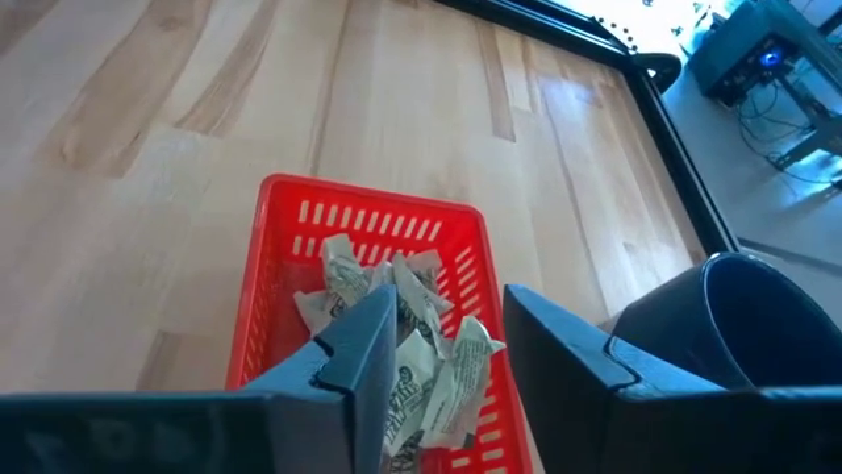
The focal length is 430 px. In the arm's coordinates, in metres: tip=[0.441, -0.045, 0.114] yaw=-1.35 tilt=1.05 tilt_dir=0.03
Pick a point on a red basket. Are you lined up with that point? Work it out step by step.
Red basket: pixel (279, 219)
Going straight down, the gripper lands at: (361, 425)
Error right in the image ≈ -0.056 m
Error up in the image ≈ 0.081 m
Image right, in the arm's axes = (cos(yaw), sin(yaw)) = (cos(-1.35), sin(-1.35)) = (0.219, -0.976)
Image up, in the arm's axes = (-sin(yaw), cos(yaw)) = (0.976, 0.219)
Move = error right × image right + error up × image up = -0.056 × (0.219, -0.976) + 0.081 × (0.976, 0.219) = (0.067, 0.072) m
Target = tip + move = (0.441, -0.045) + (0.067, 0.072) = (0.508, 0.027) m
Distance to move = √(0.067² + 0.072²) = 0.098 m
Lined up (within 0.02 m)? 0.098 ≥ 0.02, so no
